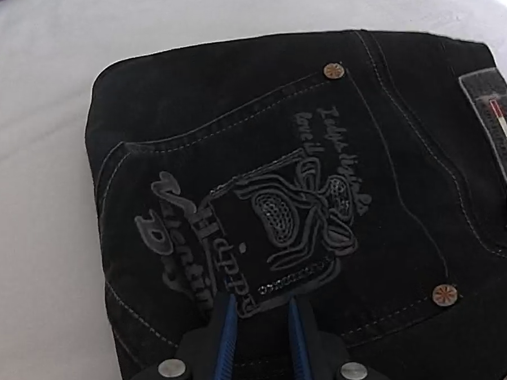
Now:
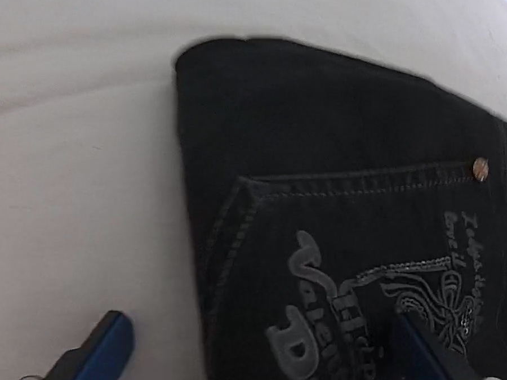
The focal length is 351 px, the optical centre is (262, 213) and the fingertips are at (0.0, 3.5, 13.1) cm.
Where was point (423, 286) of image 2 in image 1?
[278, 180]
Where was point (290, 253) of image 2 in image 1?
[151, 183]
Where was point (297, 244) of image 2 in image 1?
[158, 179]
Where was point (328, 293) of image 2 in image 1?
[186, 211]
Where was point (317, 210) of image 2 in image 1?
[176, 160]
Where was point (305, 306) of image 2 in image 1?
[164, 217]
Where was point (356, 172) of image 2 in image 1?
[209, 122]
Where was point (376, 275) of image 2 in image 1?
[229, 186]
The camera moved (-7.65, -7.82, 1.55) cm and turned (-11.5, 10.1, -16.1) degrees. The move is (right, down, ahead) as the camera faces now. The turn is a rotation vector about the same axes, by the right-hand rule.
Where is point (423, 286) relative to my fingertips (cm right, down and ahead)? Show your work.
In image 1: (278, 180)
Lens distortion: large, but it mostly cancels out here
With the camera's turn undone = (278, 180) rotated by (11.5, -10.1, 16.1) degrees = (235, 104)
Parallax in x = 235 - 423 = -188 px
Pixels from centre = 235 - 262 = -27 px
Depth = (focal length * move right - pixels from centre * move ahead) / parallax = (351 * (-7.65) - (-27) * 1.55) / (-188) = (-2685.15 - (-41.85)) / (-188) = -2643.3 / (-188) = 14.1 cm
Right of the camera ~ 7.1 cm
Down from the camera ~ 3.2 cm
Offset = (right, down, depth) - fingertips = (7.1, 3.2, 14.1) - (0.0, 3.5, 13.1) = (7.1, -0.3, 1.0) cm
Would the fingertips close on that exact spot? no
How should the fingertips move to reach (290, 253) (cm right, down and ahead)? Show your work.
In image 1: (151, 183)
Lens distortion: small
With the camera's turn undone = (151, 183) rotated by (11.5, -10.1, 16.1) degrees = (97, 62)
Parallax in x = 97 - 290 = -193 px
Pixels from centre = 97 - 262 = -165 px
Depth = (focal length * move right - pixels from centre * move ahead) / parallax = (351 * (-7.65) - (-165) * 1.55) / (-193) = (-2685.15 - (-255.75)) / (-193) = -2429.4 / (-193) = 12.6 cm
Right of the camera = (x - centre x) * depth / focal length = (290 - 262) * 12.6 / 351 = 1.0 cm
Down from the camera = (y - centre y) * depth / focal length = (253 - 213) * 12.6 / 351 = 1.4 cm
Offset = (right, down, depth) - fingertips = (1.0, 1.4, 12.6) - (0.0, 3.5, 13.1) = (1.0, -2.1, -0.5) cm
Would the fingertips close on that exact spot? no
